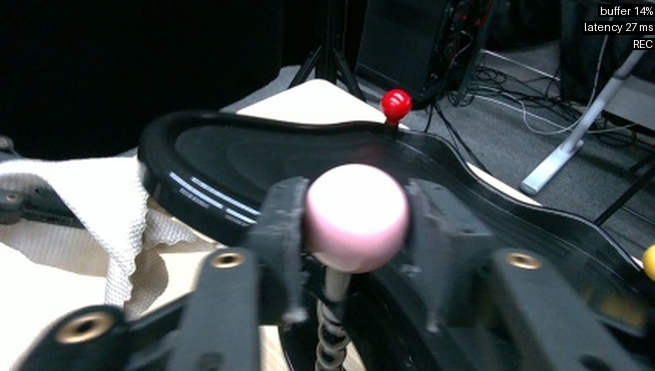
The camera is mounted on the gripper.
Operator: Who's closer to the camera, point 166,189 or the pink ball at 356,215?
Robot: the pink ball at 356,215
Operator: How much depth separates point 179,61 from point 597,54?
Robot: ~45.4 cm
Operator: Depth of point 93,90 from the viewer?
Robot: ~92.3 cm
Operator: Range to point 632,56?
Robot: ~118.9 cm
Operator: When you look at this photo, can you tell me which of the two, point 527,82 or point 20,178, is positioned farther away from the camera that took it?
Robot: point 527,82
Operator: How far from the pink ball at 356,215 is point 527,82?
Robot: ~229.3 cm
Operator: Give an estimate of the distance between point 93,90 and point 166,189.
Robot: ~100.6 cm
